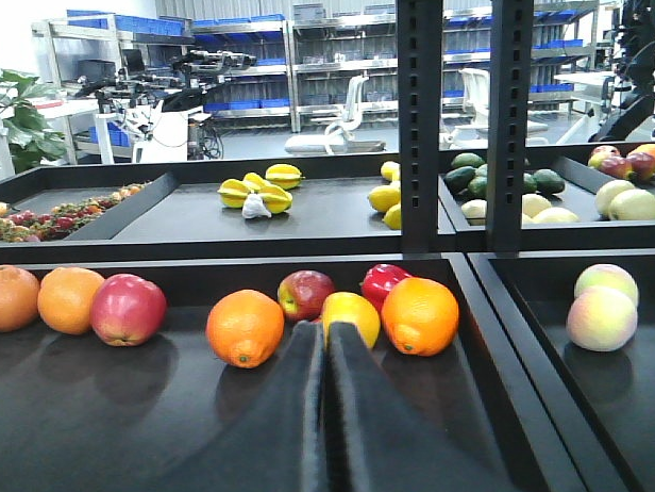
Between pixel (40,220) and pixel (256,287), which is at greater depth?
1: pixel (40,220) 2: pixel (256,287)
1
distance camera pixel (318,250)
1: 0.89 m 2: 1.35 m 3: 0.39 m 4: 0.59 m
1
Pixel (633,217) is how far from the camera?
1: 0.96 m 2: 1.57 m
1
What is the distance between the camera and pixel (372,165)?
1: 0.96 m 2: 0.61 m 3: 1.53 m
3
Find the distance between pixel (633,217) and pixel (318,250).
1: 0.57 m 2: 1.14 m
1
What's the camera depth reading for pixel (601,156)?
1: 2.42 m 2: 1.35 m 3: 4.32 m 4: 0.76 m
2
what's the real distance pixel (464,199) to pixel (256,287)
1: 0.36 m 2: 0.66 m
2
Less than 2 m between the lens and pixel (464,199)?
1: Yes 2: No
1
